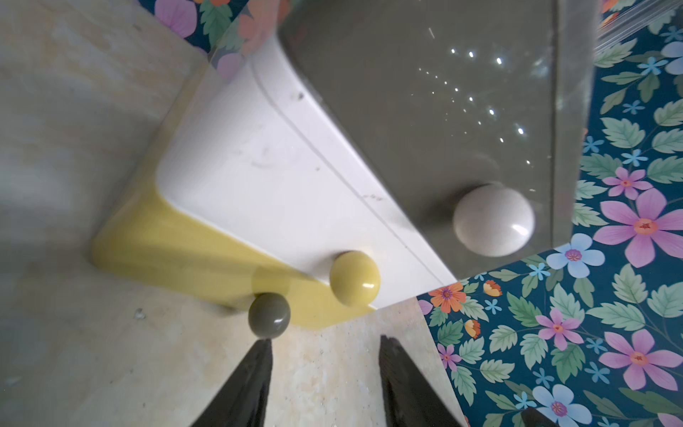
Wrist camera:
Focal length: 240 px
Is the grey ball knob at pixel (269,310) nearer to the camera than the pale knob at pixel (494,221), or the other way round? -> Going with the pale knob.
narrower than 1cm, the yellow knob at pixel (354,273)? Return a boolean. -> False
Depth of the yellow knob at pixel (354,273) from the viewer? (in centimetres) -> It's 12.0cm away.
